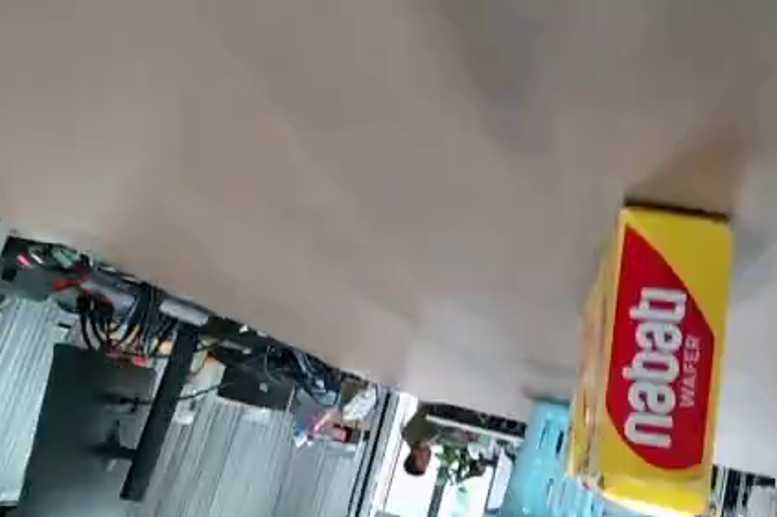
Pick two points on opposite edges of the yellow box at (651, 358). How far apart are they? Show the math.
Actual size ≈ 9.3 cm
Edge pixels: (634, 508), (668, 210)
Size in the image = sqrt((668 - 634)^2 + (508 - 210)^2) = 300 px
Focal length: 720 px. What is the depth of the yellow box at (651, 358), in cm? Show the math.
Distance = focal length * actual size / size in the image = 720 * 9.3 / 300 = 22.3 cm
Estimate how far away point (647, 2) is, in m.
0.138
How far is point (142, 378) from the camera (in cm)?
126.5
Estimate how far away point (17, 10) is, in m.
0.206
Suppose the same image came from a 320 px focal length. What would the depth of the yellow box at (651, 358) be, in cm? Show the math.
Distance = focal length * actual size / size in the image = 320 * 9.3 / 300 = 9.9 cm
